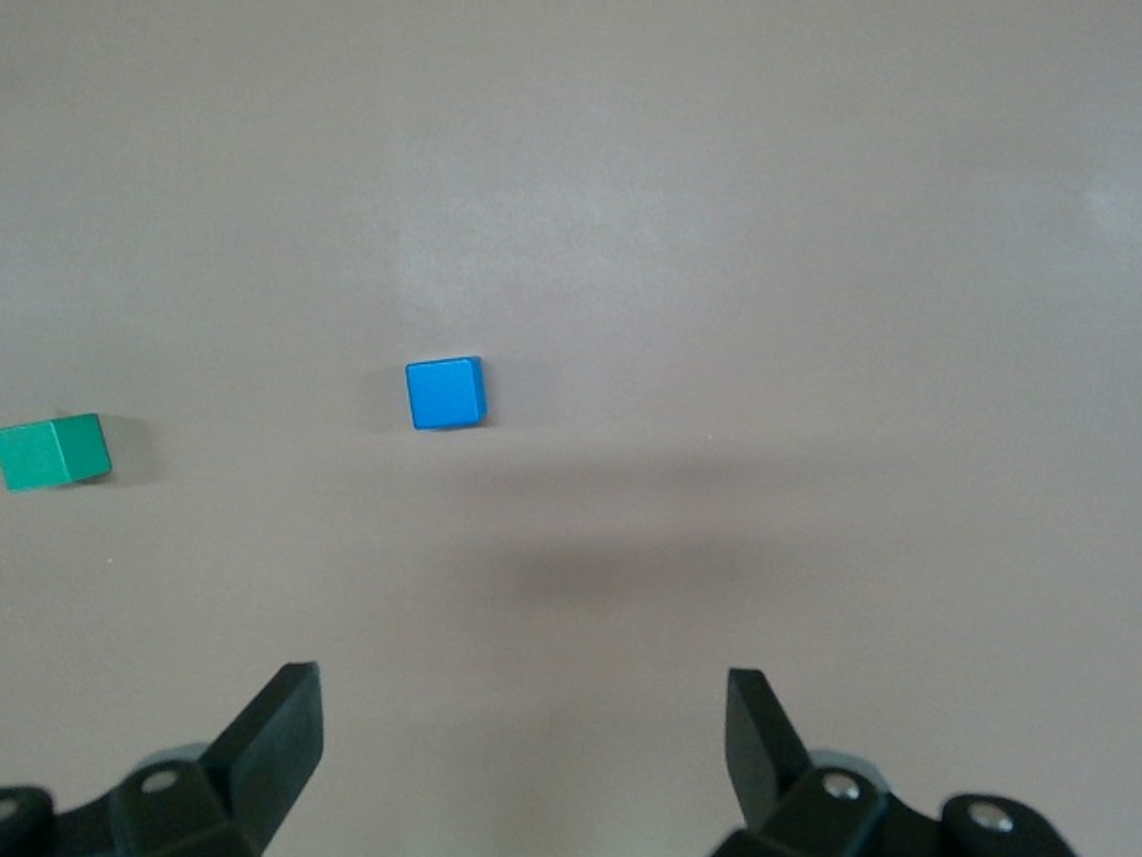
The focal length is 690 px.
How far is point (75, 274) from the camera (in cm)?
55.1
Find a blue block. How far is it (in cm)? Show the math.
Location: (446, 388)
Endpoints: (409, 399), (483, 389)
Size in the image = sqrt((483 - 409)**2 + (399 - 389)**2) = 75 px
Physical size ~ 5.6 cm
Depth = focal length * physical size / size in the image = 690 * 5.6 / 75 = 51.5 cm
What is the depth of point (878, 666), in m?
0.590
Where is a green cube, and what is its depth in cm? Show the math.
Location: (61, 450)
Endpoints: (48, 420), (59, 483)
Size in the image = sqrt((59 - 48)**2 + (483 - 420)**2) = 64 px
Physical size ~ 4.9 cm
Depth = focal length * physical size / size in the image = 690 * 4.9 / 64 = 52.8 cm
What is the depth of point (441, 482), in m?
0.572
